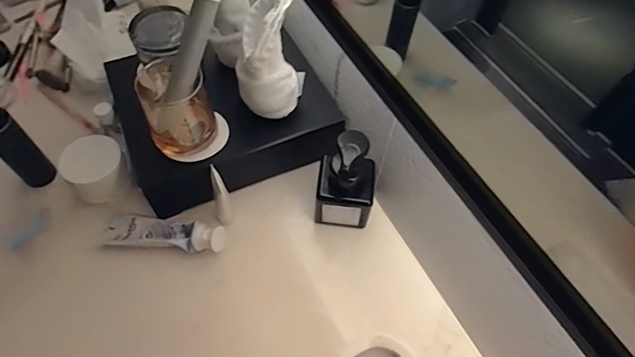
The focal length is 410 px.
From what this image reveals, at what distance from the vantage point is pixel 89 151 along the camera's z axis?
19.93 inches

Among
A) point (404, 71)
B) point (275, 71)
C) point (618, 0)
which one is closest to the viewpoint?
point (275, 71)

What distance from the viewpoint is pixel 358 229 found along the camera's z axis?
536 mm

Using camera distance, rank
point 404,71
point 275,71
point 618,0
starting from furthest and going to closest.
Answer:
point 618,0 → point 404,71 → point 275,71

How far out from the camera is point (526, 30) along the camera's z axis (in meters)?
2.091

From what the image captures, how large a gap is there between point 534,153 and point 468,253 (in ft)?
0.591

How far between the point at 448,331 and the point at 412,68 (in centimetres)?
41.2

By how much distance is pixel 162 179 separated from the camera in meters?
0.485

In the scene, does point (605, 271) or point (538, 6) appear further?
point (538, 6)

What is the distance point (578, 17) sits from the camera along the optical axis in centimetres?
202.1

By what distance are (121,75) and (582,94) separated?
2.363 m

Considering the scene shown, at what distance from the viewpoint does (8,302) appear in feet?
1.558

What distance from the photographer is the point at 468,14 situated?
204.2cm

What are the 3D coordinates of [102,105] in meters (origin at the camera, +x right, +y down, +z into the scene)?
(-0.266, -0.090, 0.512)

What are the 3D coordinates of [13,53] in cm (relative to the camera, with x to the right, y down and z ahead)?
(-48.0, -19.7, 65.2)

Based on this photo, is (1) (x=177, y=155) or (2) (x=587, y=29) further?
(2) (x=587, y=29)

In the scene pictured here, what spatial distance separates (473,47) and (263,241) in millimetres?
1994

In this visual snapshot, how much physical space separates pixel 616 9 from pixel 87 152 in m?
2.361

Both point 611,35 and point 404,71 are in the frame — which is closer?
point 404,71

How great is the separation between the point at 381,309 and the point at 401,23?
430 mm

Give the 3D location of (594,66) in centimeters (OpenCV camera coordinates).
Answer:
(142.4, -57.8, 212.0)

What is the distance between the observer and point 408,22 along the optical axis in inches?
25.33

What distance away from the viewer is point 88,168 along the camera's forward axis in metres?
0.490
